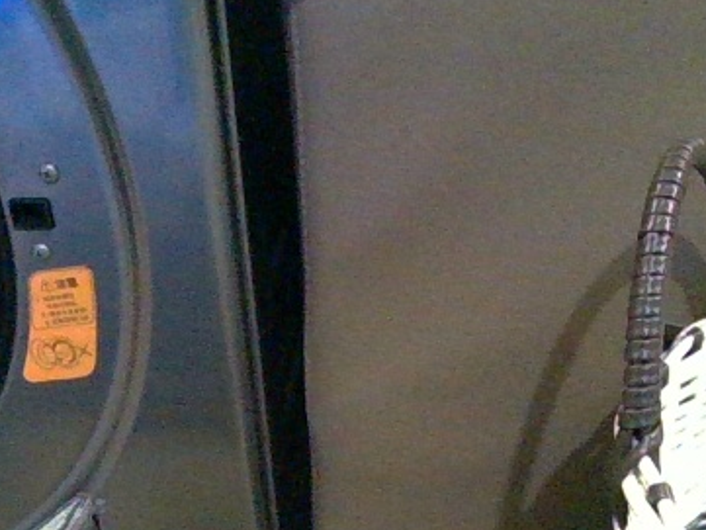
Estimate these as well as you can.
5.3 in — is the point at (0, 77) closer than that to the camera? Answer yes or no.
no
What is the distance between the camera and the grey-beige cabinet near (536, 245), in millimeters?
364 mm from the camera.
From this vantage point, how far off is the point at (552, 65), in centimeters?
The camera is 32.8 cm from the point at (552, 65).
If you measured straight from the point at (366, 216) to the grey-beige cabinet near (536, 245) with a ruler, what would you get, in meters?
Best guess: 0.080 m.
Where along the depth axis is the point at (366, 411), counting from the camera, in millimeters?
The camera is 412 mm from the point at (366, 411).
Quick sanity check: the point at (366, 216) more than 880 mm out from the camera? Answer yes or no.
no
